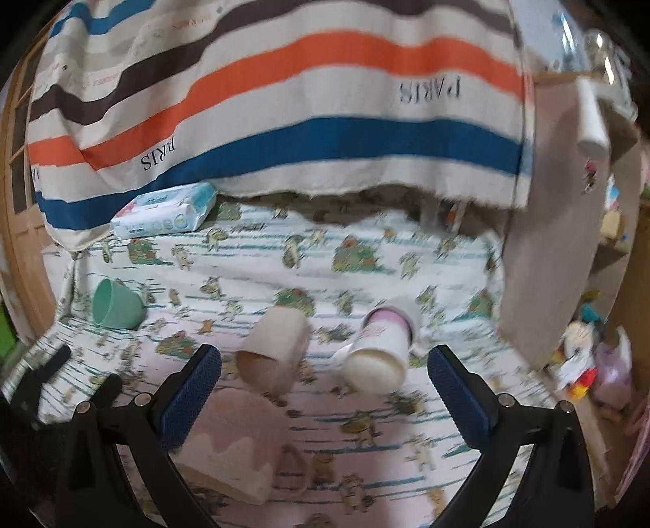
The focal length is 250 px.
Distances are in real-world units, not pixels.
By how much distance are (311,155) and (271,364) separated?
10.89 inches

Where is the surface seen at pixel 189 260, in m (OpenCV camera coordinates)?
(-0.236, -0.024, 0.389)

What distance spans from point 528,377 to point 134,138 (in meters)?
0.835

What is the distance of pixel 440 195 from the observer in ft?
1.056

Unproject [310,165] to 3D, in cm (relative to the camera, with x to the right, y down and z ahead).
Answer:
(-2.0, -15.1, 32.5)

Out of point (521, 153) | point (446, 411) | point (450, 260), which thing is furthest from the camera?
point (450, 260)

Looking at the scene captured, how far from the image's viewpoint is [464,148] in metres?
0.275

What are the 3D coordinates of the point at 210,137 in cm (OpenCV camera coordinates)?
(-20.0, -23.7, 35.5)

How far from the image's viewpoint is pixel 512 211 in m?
0.370

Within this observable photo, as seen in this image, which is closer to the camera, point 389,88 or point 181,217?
point 389,88

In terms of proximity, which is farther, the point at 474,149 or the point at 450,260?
the point at 450,260

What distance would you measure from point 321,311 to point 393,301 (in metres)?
0.134

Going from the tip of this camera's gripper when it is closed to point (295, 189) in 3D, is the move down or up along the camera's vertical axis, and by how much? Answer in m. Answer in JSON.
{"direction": "up", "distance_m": 0.166}

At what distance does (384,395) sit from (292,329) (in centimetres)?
14.7

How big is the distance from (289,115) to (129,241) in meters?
0.367

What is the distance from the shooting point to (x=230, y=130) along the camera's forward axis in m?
0.345

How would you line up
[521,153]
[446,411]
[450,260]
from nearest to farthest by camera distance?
[446,411]
[521,153]
[450,260]

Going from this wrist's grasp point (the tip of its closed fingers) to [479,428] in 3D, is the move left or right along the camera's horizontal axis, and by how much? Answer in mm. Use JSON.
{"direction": "right", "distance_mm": 48}

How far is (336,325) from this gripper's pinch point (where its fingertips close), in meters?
0.300

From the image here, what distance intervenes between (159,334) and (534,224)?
0.685 m

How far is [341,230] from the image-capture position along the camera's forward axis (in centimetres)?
40.2

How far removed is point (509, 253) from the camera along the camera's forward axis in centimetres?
39.0

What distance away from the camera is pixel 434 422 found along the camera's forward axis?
24.4 cm

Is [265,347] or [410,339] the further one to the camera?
[410,339]

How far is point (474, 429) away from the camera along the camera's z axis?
59 millimetres

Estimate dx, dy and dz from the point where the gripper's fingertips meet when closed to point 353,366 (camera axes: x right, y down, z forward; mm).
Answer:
(34, 77, 161)

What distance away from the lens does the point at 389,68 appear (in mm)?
275
